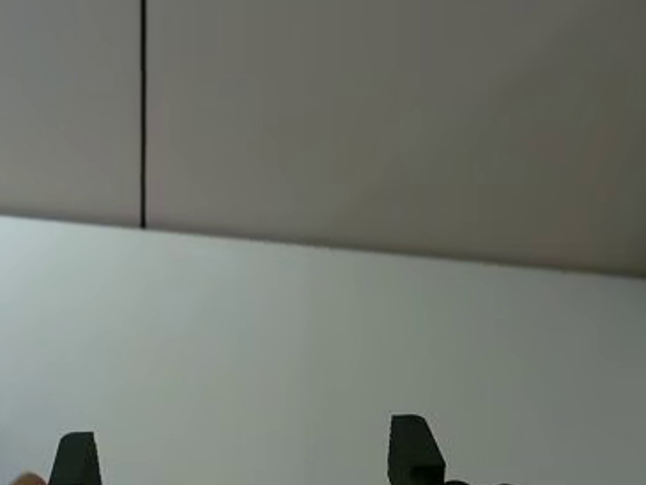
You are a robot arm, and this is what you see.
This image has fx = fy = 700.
Question: Please tell me the depth of pixel (498,425) as seen from the camera. [m] Answer in JSON.
Answer: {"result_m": 0.430}

Question: Could you estimate how far pixel (223,147) is from the camera, in m? Answer in JSON.
Answer: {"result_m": 0.535}

Question: In this picture, how far from the camera is pixel (147,154), in m? Answer in JSON.
Answer: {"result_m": 0.536}

Question: Are the camera and pixel (135,126) separated by more than 0.2 meters? Answer in JSON.
Answer: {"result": true}

Question: Report the depth value at pixel (586,92). [m] Answer in JSON.
Answer: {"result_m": 0.526}

